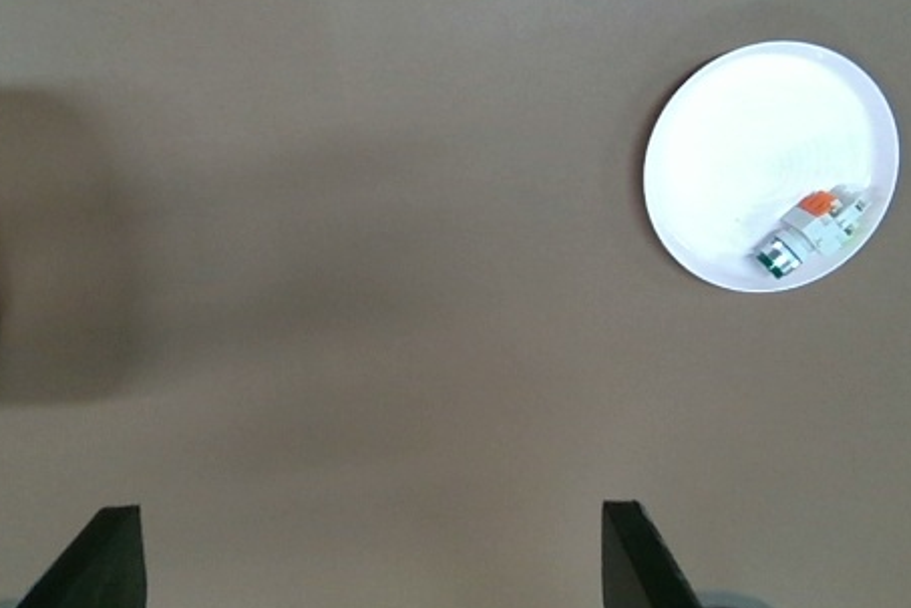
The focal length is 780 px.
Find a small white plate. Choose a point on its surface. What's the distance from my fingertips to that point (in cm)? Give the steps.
Where the fingertips would meet: pixel (373, 518), depth ≈ 16.4 cm
Small white plate: pixel (779, 121), depth ≈ 56.8 cm
Forward = object depth − fingertip depth = 56.8 − 16.4 = 40.4 cm
Right of the fingertips ≈ 27.1 cm
Down from the fingertips ≈ -14.3 cm
Straight-line distance = √(forward² + right² + down²) = √(40.4² + 27.1² + (-14.3)²) = 50.7 cm
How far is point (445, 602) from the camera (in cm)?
67.8
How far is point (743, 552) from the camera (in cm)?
66.0
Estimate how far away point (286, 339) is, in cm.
62.1
